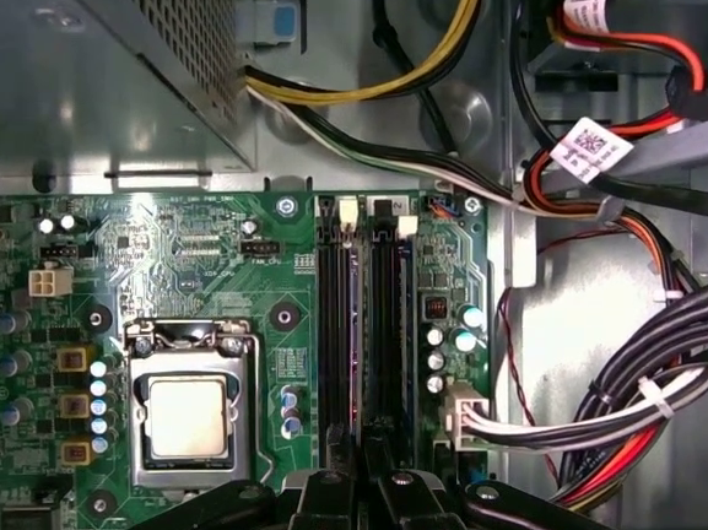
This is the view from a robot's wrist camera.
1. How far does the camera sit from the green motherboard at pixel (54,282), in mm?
~182 millimeters
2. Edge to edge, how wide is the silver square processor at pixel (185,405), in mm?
~30 millimeters
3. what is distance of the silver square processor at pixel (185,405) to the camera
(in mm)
~188 millimeters
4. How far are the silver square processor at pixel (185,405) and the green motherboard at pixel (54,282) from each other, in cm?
~6.8 centimeters
